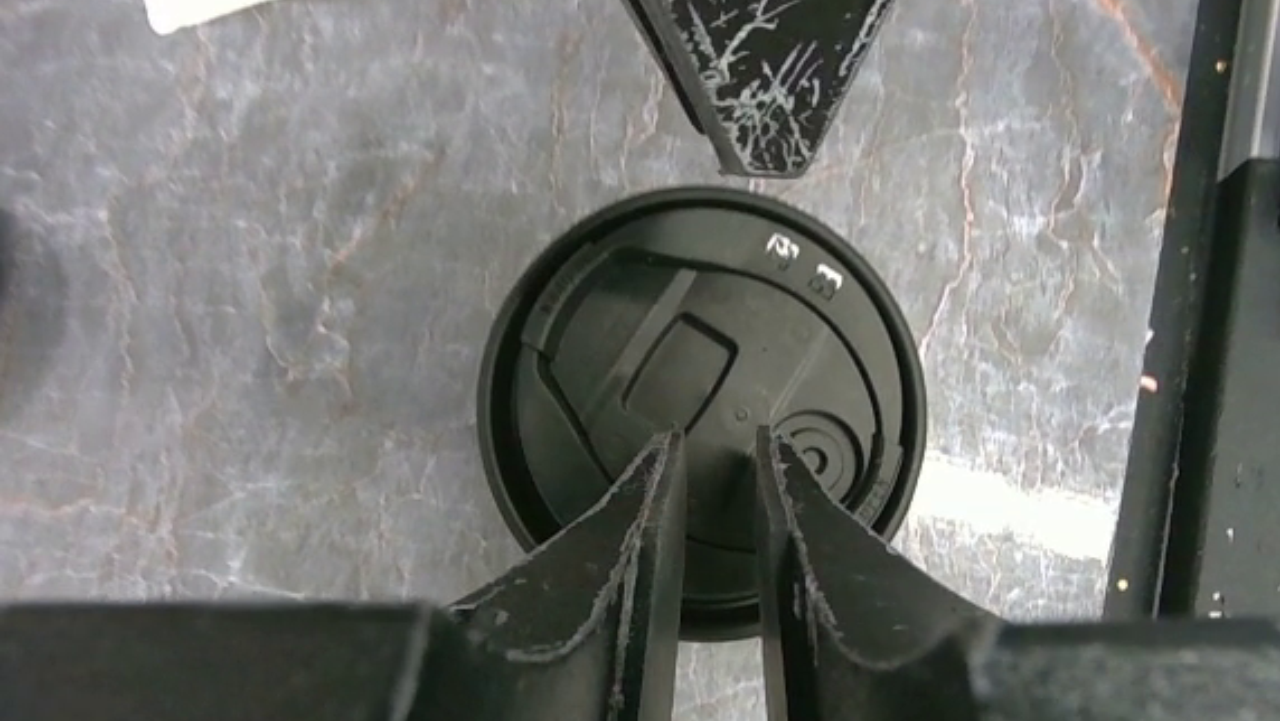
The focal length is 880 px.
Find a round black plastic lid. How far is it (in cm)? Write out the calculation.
Position in the image: (708, 312)
Edge pixels: (512, 291), (901, 516)
Apparent size = √((901 − 512)² + (516 − 291)²) = 449 px
Real size ≈ 8.3 cm
Distance from the camera = focal length × real size ÷ apparent size = 880 × 8.3 ÷ 449 = 16.3 cm
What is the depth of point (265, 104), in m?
0.281
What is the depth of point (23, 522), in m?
0.243
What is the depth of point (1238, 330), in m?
0.288
